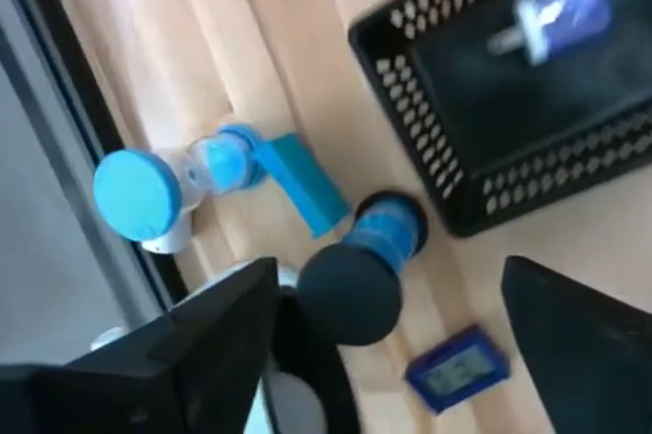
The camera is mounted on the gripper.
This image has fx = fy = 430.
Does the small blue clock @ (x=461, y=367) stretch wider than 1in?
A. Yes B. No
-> A
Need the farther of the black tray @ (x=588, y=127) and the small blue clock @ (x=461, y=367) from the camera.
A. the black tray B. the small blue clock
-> B
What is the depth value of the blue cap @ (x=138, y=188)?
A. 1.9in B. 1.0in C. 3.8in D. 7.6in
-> D
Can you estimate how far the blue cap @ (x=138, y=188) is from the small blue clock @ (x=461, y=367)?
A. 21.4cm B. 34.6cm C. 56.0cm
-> A
